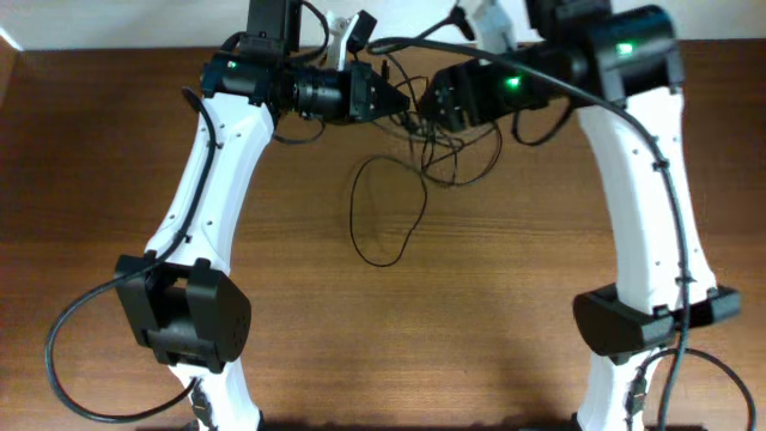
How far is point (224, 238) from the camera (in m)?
0.50
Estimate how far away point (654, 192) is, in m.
0.43
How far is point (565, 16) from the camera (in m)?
0.46
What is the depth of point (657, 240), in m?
0.44
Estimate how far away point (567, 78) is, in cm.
43.1
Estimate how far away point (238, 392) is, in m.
0.63
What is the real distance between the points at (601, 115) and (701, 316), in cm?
21.4
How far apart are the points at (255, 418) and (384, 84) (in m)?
0.45
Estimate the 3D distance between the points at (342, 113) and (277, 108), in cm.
9.9
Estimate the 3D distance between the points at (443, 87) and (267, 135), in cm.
18.8
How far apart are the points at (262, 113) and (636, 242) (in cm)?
35.9
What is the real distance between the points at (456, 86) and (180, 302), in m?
0.35
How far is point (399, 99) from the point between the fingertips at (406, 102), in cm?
1.5
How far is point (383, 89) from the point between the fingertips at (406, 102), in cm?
3.9
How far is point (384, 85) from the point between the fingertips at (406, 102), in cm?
4.2
